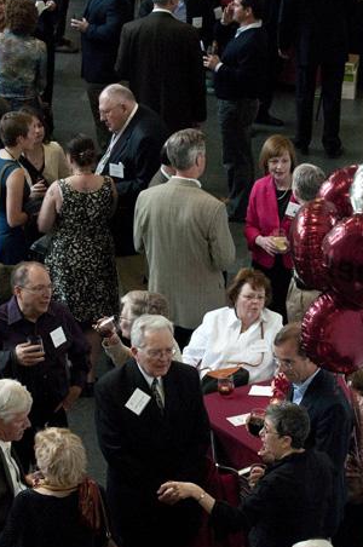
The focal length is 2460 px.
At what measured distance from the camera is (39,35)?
57.8 feet

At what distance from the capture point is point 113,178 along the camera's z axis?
13.5 metres

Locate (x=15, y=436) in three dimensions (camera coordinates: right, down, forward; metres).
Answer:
(-0.62, 0.61, 9.16)

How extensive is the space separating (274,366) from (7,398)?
2576 mm

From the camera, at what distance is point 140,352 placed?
9.35m

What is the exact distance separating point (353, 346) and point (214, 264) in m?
4.85

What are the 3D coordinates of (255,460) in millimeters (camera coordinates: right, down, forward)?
(311, 781, 10273)

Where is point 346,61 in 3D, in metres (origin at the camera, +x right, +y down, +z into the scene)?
(1.28, -1.64, 19.00)

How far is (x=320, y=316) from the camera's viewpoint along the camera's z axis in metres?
7.25

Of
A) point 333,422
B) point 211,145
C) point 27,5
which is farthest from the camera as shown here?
point 211,145

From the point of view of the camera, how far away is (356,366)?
7.38m

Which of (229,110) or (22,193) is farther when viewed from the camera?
(229,110)

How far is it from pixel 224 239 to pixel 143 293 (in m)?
1.43

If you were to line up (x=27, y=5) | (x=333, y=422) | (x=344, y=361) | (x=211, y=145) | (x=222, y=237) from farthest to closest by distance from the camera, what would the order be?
1. (x=211, y=145)
2. (x=27, y=5)
3. (x=222, y=237)
4. (x=333, y=422)
5. (x=344, y=361)

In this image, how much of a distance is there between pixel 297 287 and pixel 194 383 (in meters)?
2.89

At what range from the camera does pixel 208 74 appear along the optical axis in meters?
21.2

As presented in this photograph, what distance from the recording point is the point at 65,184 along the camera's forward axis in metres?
12.1

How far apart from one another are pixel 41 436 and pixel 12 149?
13.4 feet

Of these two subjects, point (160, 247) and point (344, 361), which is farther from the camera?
point (160, 247)

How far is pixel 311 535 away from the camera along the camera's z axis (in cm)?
908

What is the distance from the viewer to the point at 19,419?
906cm

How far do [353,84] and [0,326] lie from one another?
11135 mm

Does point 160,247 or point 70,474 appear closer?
point 70,474
